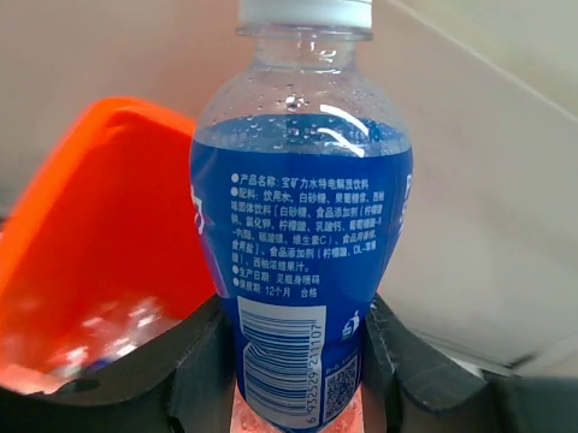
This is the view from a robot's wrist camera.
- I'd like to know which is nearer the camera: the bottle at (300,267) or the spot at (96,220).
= bottle at (300,267)
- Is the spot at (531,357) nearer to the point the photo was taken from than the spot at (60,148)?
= nope
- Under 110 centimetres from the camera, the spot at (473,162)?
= yep
